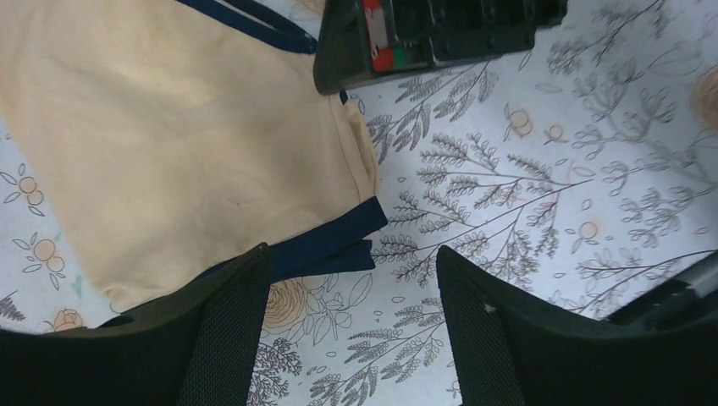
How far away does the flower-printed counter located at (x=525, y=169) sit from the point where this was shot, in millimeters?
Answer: The depth is 190 millimeters.
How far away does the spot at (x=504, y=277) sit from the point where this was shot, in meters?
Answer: Maybe 0.193 meters.
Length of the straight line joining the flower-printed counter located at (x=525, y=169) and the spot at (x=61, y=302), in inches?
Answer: Best guess: 10.4 inches.
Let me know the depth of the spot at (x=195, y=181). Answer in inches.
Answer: About 7.5 inches.
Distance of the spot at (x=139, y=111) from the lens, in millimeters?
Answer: Approximately 194 millimeters.
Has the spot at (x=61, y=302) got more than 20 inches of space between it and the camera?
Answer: No.
